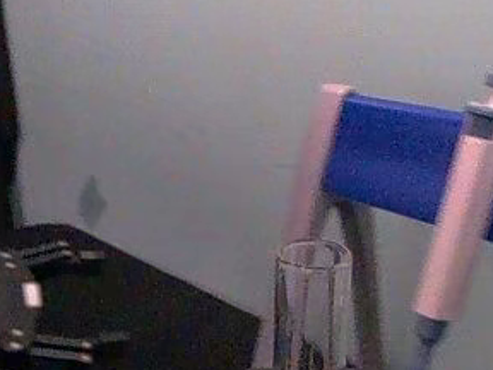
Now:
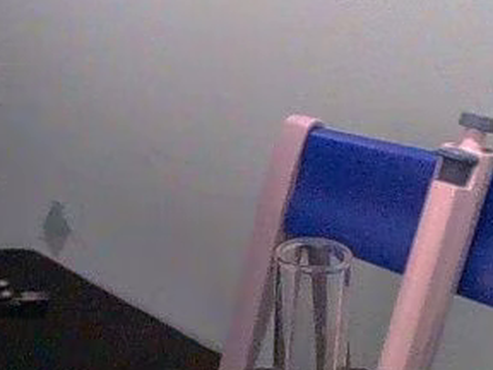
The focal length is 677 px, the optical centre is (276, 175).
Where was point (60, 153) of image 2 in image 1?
[95, 130]
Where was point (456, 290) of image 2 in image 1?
[484, 236]
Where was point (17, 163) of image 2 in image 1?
[53, 141]
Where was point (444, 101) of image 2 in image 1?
[470, 63]
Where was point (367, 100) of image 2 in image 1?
[394, 69]
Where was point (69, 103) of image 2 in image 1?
[103, 82]
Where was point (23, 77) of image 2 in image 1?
[57, 59]
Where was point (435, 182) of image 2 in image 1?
[463, 137]
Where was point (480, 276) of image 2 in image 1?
out of view
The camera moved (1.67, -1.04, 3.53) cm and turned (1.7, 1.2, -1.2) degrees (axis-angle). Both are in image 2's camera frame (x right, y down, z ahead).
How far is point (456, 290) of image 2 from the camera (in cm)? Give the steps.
Match in image 1: (484, 236)
Lens distortion: small
Without the rotation = (484, 236) rotated by (-1.7, -1.2, 1.2) degrees = (468, 260)
Parallax in y = 260 - 290 = -30 px
Pixels from centre = 260 - 175 = 85 px
Depth = (focal length * move down - pixels from centre * move ahead) / parallax = (677 * (-1.04) - 85 * 3.53) / (-30) = (-704.08 - 300.05) / (-30) = -1004.13 / (-30) = 33.5 cm
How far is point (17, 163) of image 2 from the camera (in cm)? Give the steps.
Match in image 1: (53, 141)
Lens distortion: small
Without the rotation = (53, 141) rotated by (-1.7, -1.2, 1.2) degrees = (38, 156)
Parallax in x = 38 - 17 = 21 px
Pixels from centre = 38 - 276 = -238 px
Depth = (focal length * move right - pixels from centre * move ahead) / parallax = (677 * 1.67 - (-238) * 3.53) / 21 = (1130.59 - (-840.14)) / 21 = 1970.73 / 21 = 93.8 cm
